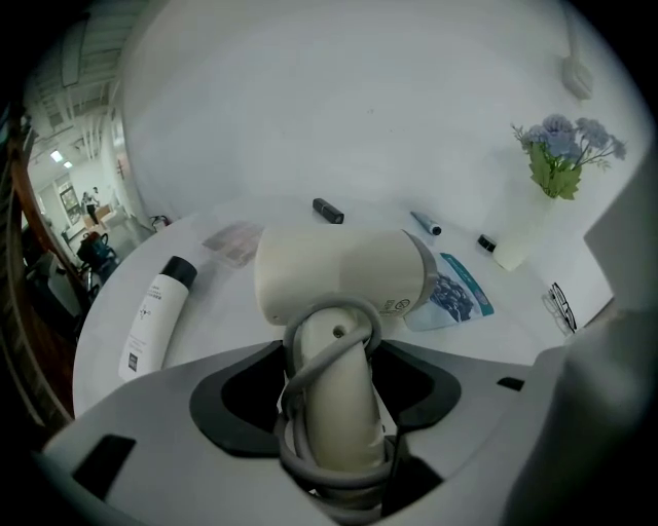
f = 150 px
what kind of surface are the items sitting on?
They're on a smooth white tabletop against a plain white wall.

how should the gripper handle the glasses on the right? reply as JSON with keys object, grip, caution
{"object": "glasses", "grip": "light pinch on the frame", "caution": "don't squeeze or scrape the lenses"}

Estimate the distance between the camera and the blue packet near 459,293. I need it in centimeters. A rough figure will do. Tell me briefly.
16 centimetres.

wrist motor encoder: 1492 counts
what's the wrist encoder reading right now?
1492 counts

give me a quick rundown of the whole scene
A cream hair dryer with its grey cord wrapped around the handle is front and center on a white table. Around it are a white bottle with a black cap, a blue and white packet, a pair of glasses and a few small items, with bluish flowers in a white vase on the right. A room with ceiling lights is visible in the background on the left.

